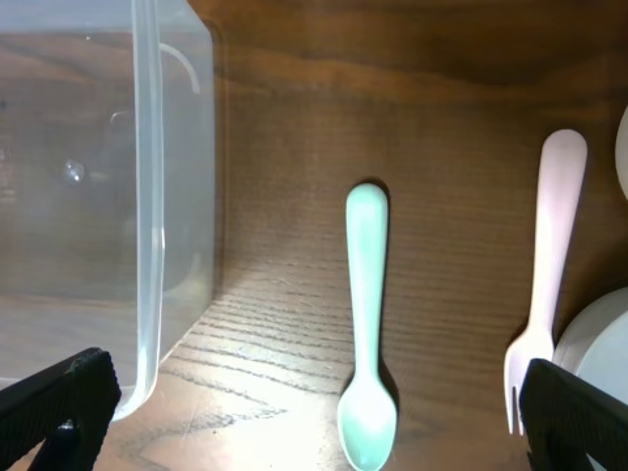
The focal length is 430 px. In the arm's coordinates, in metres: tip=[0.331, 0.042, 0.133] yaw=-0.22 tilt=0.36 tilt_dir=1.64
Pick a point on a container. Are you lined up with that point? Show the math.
Container: at (56, 93)
Where the gripper would land: (341, 274)
Gap right in the image ≈ -0.167 m
Gap up in the image ≈ 0.103 m
Image right, in the arm's axes = (cos(yaw), sin(yaw)) = (cos(-0.22), sin(-0.22)) = (0.976, -0.218)
Image up, in the arm's axes = (-sin(yaw), cos(yaw)) = (0.218, 0.976)
Move = gap right × image right + gap up × image up = -0.167 × (0.976, -0.218) + 0.103 × (0.218, 0.976) = (-0.141, 0.137) m
New position = tip + move = (0.331, 0.042) + (-0.141, 0.137) = (0.190, 0.179) m
Distance to move = √((-0.141)² + 0.137²) = 0.197 m
Lined up (within 0.02 m)? 0.197 ≥ 0.02, so no
